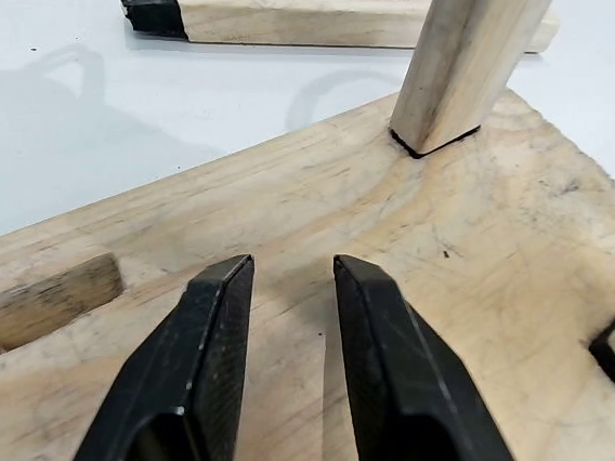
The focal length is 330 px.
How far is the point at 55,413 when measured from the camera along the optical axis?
0.085m

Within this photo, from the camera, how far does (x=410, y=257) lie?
116mm

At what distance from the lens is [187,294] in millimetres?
70

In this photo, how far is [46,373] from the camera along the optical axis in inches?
3.31

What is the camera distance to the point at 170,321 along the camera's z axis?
0.064 meters

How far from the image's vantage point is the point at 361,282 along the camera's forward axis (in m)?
0.077

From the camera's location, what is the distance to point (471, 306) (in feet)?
0.348

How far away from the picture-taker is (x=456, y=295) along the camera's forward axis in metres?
0.108

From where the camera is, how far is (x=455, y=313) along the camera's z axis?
104 mm
